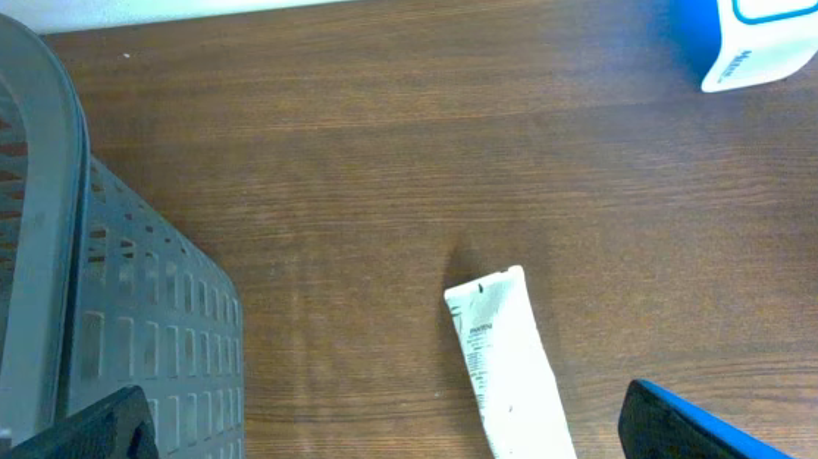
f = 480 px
After going 2 cm forward, am I still short of the grey slotted basket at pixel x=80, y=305?

yes

What left-right shift would put the TCP in line with the grey slotted basket? Report lengths in centimetres. Count right as positive.

-9.7

